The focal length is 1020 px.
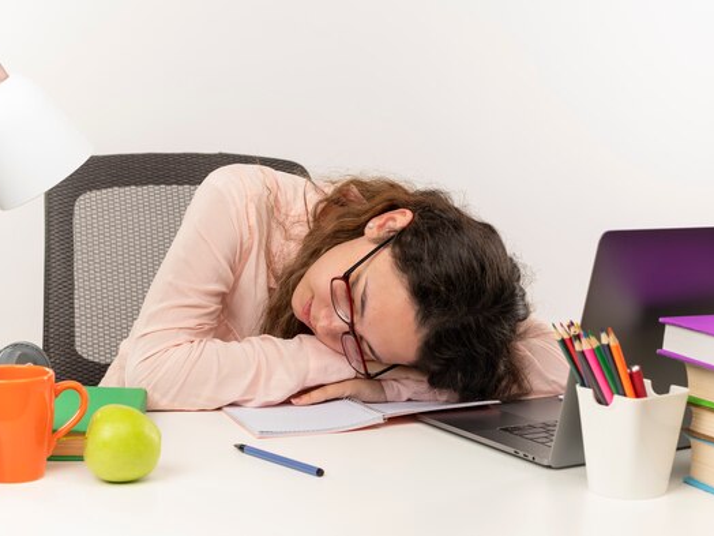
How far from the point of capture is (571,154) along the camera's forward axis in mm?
3161

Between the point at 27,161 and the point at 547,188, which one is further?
the point at 547,188

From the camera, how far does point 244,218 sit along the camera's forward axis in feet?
5.42

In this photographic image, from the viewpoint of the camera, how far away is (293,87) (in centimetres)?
290

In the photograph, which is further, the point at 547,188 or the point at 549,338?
the point at 547,188

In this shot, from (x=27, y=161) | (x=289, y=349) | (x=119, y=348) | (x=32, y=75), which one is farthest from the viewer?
(x=32, y=75)

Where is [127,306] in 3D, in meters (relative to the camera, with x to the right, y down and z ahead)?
(-0.43, 0.07, 1.93)

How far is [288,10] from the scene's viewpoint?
288 cm

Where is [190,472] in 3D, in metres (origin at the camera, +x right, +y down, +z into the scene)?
(-0.18, 0.22, 1.11)

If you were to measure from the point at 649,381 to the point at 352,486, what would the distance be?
0.35 m

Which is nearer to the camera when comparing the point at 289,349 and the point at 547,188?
the point at 289,349

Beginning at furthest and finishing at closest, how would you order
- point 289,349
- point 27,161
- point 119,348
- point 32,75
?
point 32,75 > point 119,348 > point 289,349 > point 27,161

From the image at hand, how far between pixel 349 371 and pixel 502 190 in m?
1.76

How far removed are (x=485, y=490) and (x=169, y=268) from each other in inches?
26.8

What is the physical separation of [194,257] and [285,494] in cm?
61

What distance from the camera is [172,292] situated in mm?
1548

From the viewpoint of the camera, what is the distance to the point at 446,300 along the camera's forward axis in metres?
1.42

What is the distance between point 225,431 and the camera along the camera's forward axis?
1.29 meters

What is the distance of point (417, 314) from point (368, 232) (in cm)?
19

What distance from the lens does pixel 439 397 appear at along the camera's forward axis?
1502 mm

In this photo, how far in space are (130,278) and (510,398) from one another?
31.4 inches

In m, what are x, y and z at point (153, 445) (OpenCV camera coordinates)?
(-0.21, 0.18, 1.06)

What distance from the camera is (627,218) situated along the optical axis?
10.5ft
